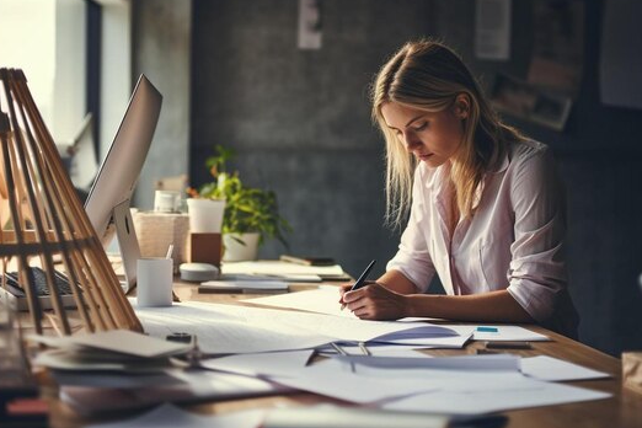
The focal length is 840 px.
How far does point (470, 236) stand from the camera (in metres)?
2.14

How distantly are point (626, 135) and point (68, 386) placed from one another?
400 centimetres

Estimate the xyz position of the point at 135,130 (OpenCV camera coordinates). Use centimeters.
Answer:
(-40, -18, 182)

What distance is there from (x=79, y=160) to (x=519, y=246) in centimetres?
244

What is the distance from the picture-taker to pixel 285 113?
4.34m

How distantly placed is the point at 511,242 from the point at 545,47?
8.57 feet

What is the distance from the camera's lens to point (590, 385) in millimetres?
1144

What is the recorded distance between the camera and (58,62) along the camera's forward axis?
373 centimetres

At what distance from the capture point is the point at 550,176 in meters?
1.97

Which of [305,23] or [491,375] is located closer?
[491,375]

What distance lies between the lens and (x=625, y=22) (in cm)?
445

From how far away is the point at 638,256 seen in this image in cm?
449

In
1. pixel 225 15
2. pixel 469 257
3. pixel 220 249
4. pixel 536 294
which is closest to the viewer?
pixel 536 294

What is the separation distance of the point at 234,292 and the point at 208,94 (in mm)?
2397

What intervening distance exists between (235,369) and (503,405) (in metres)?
0.36

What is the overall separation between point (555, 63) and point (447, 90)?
2.59 m

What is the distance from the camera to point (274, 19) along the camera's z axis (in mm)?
4314

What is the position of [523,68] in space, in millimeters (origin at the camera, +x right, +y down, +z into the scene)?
(1061, -764, 4407)

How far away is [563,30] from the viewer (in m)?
4.43

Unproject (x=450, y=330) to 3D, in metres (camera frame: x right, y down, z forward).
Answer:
(0.24, 0.21, 1.55)

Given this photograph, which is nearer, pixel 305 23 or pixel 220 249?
pixel 220 249

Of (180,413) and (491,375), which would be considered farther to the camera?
(491,375)

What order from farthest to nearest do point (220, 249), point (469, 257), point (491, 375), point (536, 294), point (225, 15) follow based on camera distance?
point (225, 15) → point (220, 249) → point (469, 257) → point (536, 294) → point (491, 375)
